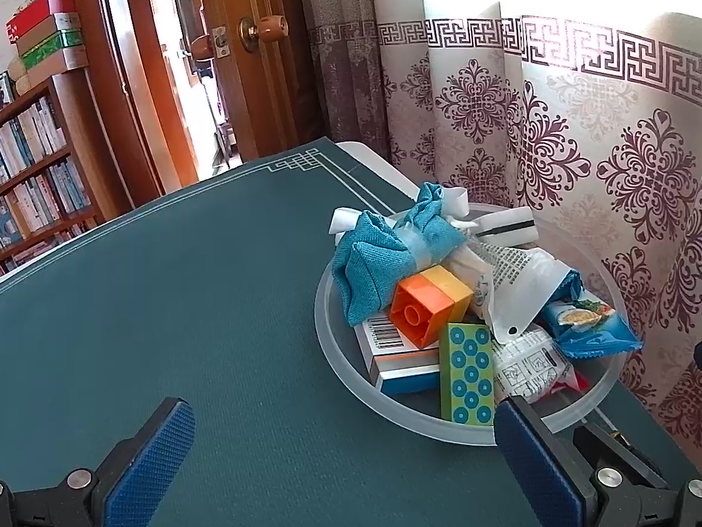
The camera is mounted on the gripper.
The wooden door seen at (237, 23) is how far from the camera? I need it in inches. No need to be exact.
That's 19 in.

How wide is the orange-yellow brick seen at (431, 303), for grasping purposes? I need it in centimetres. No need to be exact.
It measures about 5 cm.

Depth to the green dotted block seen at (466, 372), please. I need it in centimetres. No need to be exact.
About 20 cm.

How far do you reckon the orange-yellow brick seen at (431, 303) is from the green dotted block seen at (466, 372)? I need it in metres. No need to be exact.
Estimated: 0.04 m.

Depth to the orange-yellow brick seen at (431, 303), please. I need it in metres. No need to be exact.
Its depth is about 0.20 m.

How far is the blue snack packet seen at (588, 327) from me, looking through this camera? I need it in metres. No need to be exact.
About 0.19 m from the camera.

